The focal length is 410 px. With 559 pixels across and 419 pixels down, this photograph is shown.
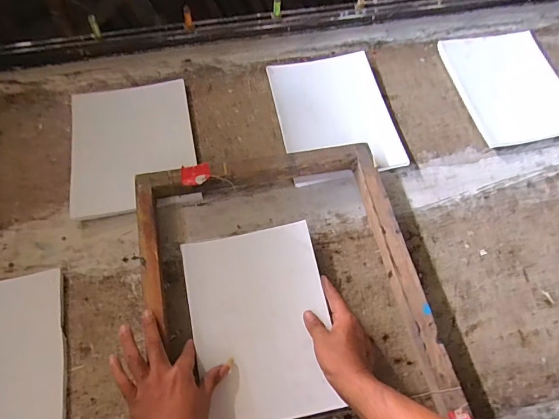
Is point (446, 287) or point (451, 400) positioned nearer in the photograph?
point (451, 400)

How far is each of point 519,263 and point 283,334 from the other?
397mm

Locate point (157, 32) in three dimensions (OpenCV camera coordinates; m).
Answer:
(-0.247, -0.359, 0.811)

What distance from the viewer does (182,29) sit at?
0.816 metres

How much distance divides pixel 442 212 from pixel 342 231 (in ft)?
0.589

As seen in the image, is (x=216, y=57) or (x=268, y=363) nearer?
(x=268, y=363)

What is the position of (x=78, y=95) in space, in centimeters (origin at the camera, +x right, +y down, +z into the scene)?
(-37.2, -21.2, 73.3)

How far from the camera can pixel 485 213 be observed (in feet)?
2.345

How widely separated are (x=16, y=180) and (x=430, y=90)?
31.30 inches

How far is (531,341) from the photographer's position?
62.5 centimetres

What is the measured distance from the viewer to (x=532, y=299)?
65.0 centimetres

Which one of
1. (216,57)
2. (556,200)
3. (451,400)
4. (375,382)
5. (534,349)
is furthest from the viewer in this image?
(216,57)

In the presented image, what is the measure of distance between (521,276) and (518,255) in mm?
34

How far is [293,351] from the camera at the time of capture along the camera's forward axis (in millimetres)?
589

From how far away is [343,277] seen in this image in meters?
0.650

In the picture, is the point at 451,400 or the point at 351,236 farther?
the point at 351,236

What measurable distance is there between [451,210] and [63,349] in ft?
2.138

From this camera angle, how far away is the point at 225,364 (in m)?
0.554

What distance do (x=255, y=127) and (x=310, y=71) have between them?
0.161m

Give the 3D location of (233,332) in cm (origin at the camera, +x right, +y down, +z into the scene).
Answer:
(-6.7, 17.8, 58.9)

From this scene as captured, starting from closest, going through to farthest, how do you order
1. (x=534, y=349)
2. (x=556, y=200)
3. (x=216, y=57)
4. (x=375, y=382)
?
(x=375, y=382)
(x=534, y=349)
(x=556, y=200)
(x=216, y=57)

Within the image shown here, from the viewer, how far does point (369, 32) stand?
0.879 metres

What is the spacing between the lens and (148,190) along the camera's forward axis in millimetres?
639
